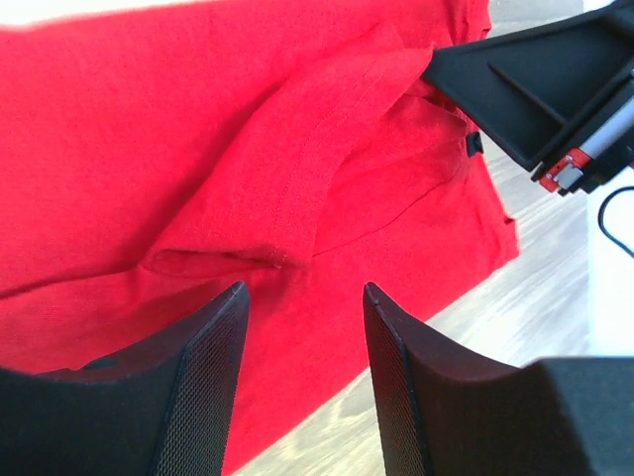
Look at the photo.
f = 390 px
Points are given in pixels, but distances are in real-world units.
From the point at [147, 367] to the point at [321, 366] it is 14.0 centimeters.
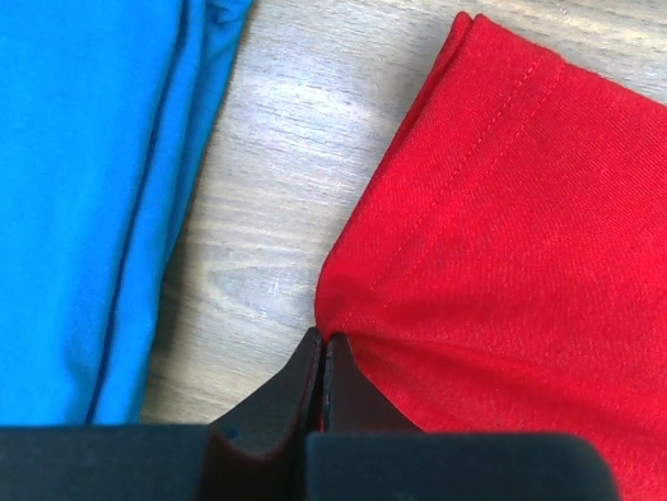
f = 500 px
From the point at [150, 369] to the point at [369, 423] it is 11.1 centimeters.
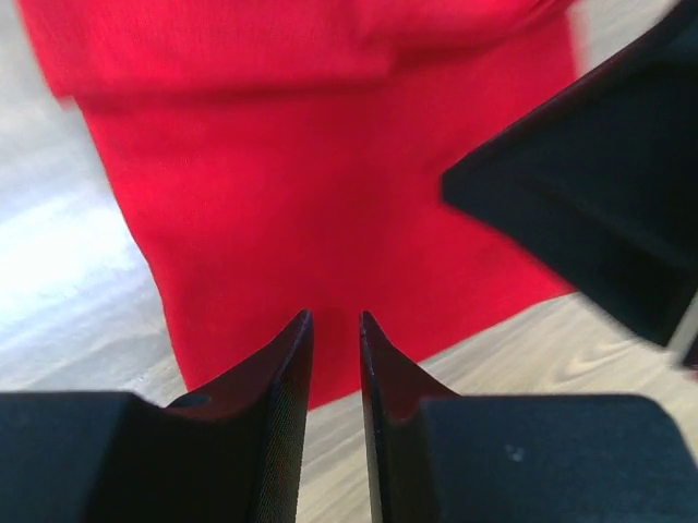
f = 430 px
From the point at [462, 303] to the point at [320, 119] it is 10.9 centimeters.
